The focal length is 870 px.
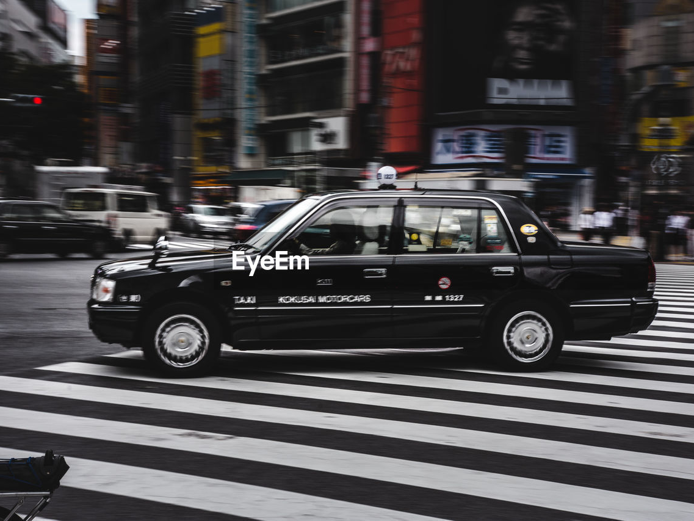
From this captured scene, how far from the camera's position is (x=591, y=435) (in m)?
5.68

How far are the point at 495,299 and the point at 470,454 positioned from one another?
280 centimetres

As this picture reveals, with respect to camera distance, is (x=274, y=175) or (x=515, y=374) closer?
(x=515, y=374)

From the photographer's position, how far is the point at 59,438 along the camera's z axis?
5409 mm

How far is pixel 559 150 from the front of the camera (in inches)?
1638

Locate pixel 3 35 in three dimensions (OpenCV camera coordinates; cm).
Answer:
(-1872, -1224, 4707)

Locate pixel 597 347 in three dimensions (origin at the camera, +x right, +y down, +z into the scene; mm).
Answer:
(2803, 969, 9780)

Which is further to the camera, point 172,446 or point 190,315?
point 190,315

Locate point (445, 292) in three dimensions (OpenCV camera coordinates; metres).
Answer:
(0.87, 0.28, 7.69)

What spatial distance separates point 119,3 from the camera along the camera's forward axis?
256 feet

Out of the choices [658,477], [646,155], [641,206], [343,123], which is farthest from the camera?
[343,123]

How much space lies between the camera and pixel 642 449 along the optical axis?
5.35 metres

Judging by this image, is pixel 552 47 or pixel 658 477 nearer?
pixel 658 477

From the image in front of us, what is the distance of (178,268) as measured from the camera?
24.2 feet

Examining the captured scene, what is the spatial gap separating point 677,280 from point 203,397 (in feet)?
49.7

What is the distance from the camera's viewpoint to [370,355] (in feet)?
29.2

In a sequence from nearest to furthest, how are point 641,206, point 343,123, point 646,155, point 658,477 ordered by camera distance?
point 658,477, point 641,206, point 646,155, point 343,123

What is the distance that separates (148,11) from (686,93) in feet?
166

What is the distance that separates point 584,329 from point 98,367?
4481 mm

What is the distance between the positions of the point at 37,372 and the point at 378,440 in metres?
3.70

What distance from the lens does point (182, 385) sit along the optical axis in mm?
7171

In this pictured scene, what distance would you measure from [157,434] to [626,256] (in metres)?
4.70

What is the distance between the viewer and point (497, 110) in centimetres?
4145
